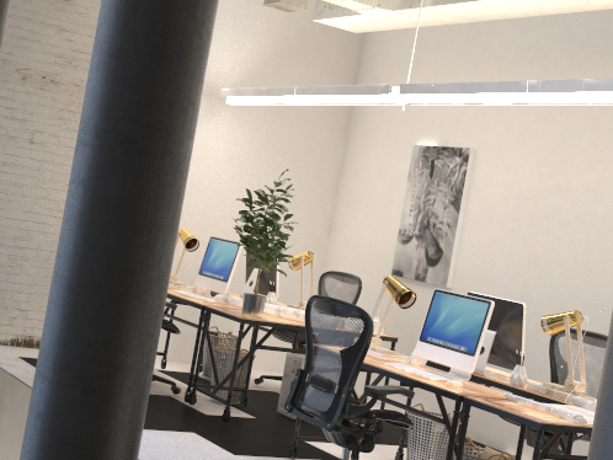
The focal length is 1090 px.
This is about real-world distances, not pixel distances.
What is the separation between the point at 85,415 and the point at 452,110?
577 centimetres

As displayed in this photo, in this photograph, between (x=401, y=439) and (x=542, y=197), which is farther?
(x=542, y=197)

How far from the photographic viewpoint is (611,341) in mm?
2396

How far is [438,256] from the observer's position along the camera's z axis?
31.1 ft

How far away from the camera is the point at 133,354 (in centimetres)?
474

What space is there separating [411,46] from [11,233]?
405cm

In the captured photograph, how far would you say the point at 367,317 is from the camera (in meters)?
5.74

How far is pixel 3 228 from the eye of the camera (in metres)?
8.95

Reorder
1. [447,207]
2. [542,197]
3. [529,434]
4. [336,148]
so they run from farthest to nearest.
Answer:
1. [336,148]
2. [447,207]
3. [542,197]
4. [529,434]

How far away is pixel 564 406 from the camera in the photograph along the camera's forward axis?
6063 mm

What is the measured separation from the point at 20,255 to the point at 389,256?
332 cm

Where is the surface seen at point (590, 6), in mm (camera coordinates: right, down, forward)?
(1760, -1399, 7011)

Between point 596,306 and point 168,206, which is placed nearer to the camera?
point 168,206

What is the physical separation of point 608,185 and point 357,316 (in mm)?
3185

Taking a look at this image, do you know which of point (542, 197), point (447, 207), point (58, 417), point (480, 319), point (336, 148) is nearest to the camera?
point (58, 417)

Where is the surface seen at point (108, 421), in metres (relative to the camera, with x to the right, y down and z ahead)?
(-0.86, 0.83, 4.70)

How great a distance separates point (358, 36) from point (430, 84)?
360 cm

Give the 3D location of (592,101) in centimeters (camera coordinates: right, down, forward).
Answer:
(159, -73, 632)

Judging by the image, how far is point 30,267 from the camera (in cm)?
912

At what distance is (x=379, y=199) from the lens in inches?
405

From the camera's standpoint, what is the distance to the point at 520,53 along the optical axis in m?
9.09

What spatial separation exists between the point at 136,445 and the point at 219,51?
5.72 meters
